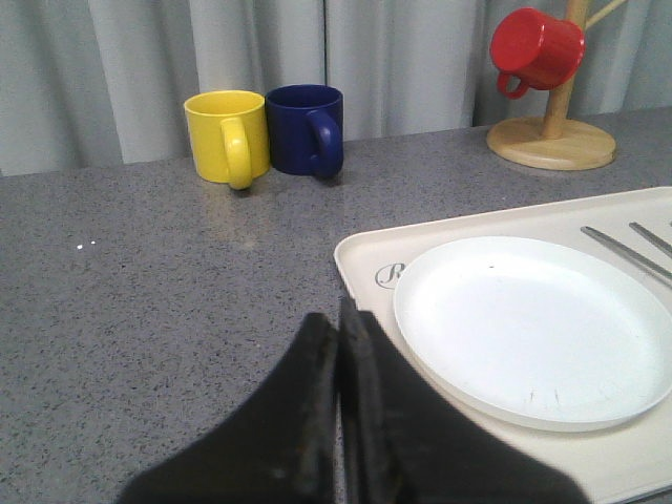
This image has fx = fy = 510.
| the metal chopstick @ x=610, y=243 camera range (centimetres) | 45.6 |
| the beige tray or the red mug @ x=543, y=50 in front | beige tray |
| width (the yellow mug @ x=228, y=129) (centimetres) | 8.3 |
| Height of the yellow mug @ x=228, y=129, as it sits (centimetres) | 7.9 |
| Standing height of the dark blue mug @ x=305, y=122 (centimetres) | 7.9 |
